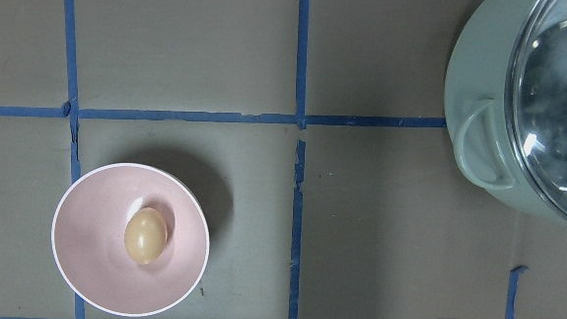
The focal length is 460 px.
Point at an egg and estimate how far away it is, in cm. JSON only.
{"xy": [145, 233], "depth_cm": 46.0}
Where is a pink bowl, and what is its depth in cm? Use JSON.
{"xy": [97, 207], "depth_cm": 47.5}
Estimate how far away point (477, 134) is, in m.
0.371
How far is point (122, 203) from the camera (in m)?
0.487
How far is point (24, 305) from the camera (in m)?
0.517
